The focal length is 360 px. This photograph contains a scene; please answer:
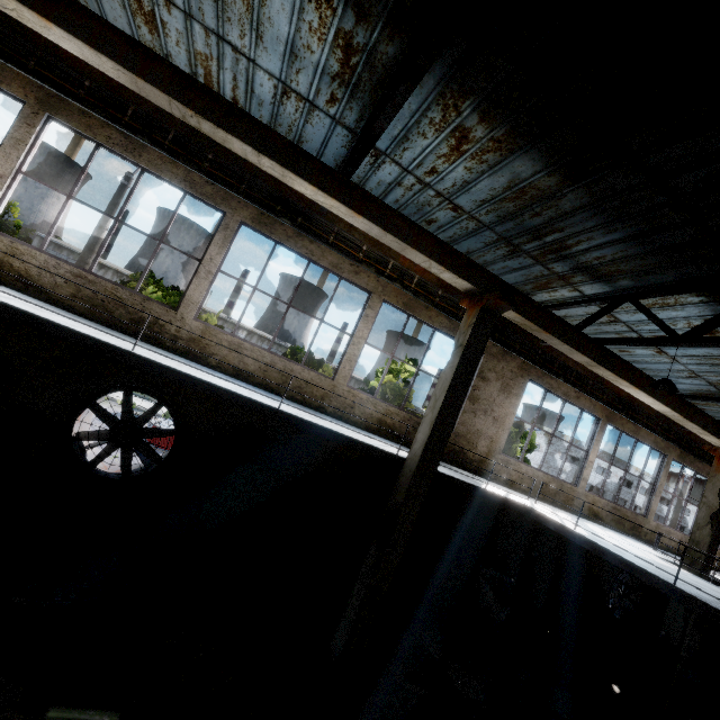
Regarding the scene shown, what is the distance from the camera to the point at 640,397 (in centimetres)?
960

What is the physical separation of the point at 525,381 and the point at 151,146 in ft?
39.4

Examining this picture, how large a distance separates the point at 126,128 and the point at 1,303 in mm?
4804

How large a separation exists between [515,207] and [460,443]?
6763mm

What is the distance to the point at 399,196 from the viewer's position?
846cm

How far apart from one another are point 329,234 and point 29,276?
6.42 meters

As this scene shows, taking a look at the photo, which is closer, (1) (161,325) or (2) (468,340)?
(2) (468,340)

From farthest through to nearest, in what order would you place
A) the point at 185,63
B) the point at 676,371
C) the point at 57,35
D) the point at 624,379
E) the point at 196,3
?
1. the point at 676,371
2. the point at 624,379
3. the point at 185,63
4. the point at 196,3
5. the point at 57,35

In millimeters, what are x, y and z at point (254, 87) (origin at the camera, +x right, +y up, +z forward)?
(-2044, 5302, 6996)

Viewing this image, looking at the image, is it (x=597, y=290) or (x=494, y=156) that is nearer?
(x=494, y=156)

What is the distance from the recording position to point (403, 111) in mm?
6152

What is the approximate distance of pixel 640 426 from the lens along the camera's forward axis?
1370cm

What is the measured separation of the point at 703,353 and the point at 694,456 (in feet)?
26.0

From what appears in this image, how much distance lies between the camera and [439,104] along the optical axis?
18.8 feet

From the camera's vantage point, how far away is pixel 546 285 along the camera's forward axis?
9.59 m

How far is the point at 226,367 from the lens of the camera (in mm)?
8656

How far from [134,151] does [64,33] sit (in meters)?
3.02

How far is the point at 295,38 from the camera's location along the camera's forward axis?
5656 mm

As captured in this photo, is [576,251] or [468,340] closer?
[468,340]

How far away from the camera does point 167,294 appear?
23.0m

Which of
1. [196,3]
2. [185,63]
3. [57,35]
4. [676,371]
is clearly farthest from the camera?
[676,371]

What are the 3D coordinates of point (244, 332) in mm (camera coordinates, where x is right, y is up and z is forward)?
(-16146, 3859, 50406)

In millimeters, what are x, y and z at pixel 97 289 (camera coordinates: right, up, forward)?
(-5635, 1508, 7723)
